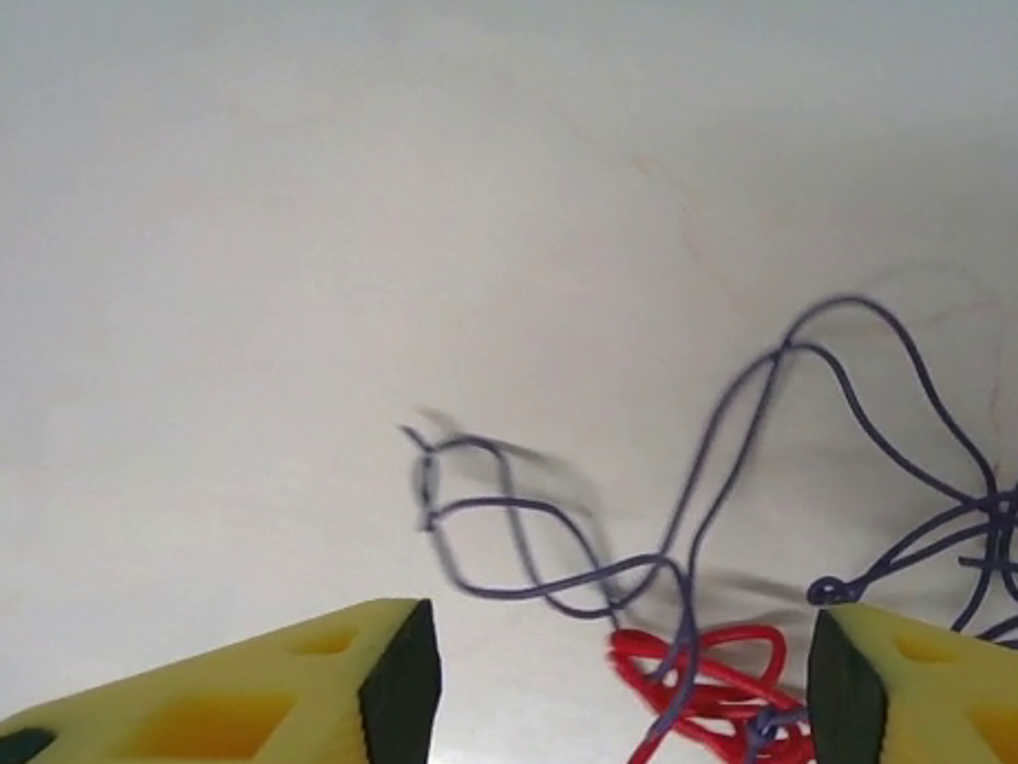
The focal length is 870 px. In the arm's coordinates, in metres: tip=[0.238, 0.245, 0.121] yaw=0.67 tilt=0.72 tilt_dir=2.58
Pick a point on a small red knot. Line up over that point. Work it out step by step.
Small red knot: pixel (709, 683)
Spot straight below the gripper: (750, 580)
Gap right in the picture ≈ -0.008 m
Gap up in the picture ≈ -0.021 m
Picture right, in the arm's axes = (cos(yaw), sin(yaw)) = (cos(0.67), sin(0.67)) = (0.784, 0.621)
Picture up, in the arm's axes = (-sin(yaw), cos(yaw)) = (-0.621, 0.784)
Move = gap right * picture right + gap up * picture up = -0.008 * (0.784, 0.621) + (-0.021) * (-0.621, 0.784) = (0.007, -0.021) m
Target = tip + move = (0.238, 0.245) + (0.007, -0.021) = (0.245, 0.224) m
Distance to move = sqrt(0.007^2 + (-0.021)^2) = 0.022 m
Lined up before the move (within 0.02 m)? 0.022 >= 0.02, so no
